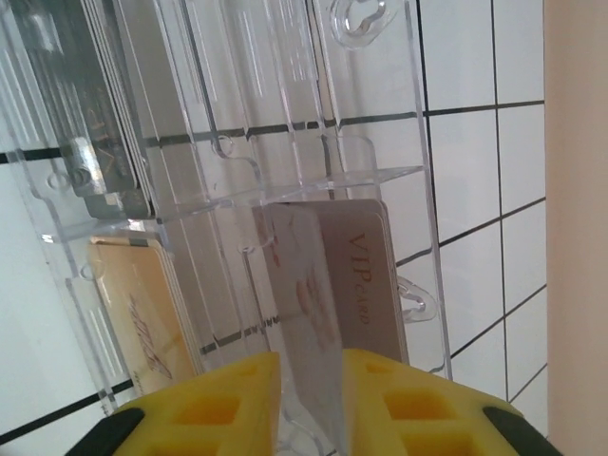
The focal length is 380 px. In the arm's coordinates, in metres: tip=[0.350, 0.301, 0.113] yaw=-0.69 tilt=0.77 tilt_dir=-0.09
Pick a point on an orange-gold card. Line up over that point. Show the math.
Orange-gold card: at (131, 279)
Where the gripper would land: (175, 299)
Offset right in the image ≈ -0.024 m
Offset up in the image ≈ 0.017 m
Image right, in the arm's axes = (cos(yaw), sin(yaw)) = (cos(-0.69), sin(-0.69)) = (0.771, -0.637)
Image up, in the arm's axes = (-sin(yaw), cos(yaw)) = (0.637, 0.771)
Move = offset right · image right + offset up · image up = -0.024 · (0.771, -0.637) + 0.017 · (0.637, 0.771) = (-0.008, 0.028) m
Target = tip + move = (0.350, 0.301) + (-0.008, 0.028) = (0.342, 0.329) m
Distance to move = √((-0.008)² + 0.028²) = 0.029 m
Lined up before moving (within 0.02 m)? 0.029 ≥ 0.02, so no
